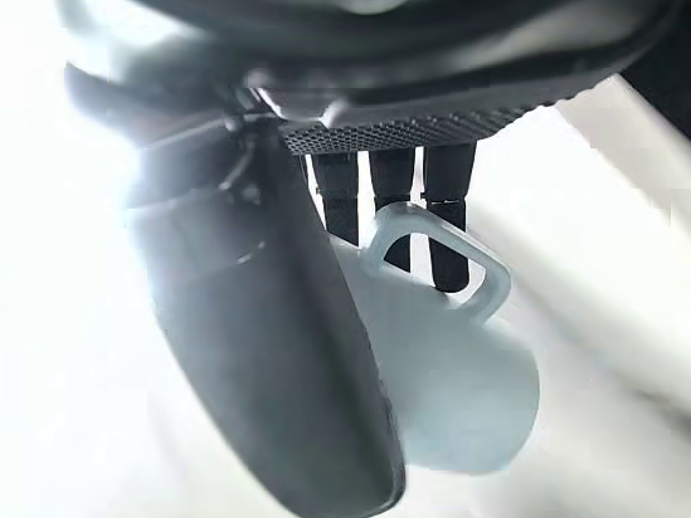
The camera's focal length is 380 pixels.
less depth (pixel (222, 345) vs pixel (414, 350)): pixel (222, 345)
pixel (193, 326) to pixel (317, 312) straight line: 0.023 metres
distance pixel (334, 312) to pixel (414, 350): 0.044 metres
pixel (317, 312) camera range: 0.073 metres
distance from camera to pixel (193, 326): 0.070 metres
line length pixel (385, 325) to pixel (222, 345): 0.051 metres
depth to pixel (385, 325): 0.108 metres
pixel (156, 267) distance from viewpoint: 0.067 metres
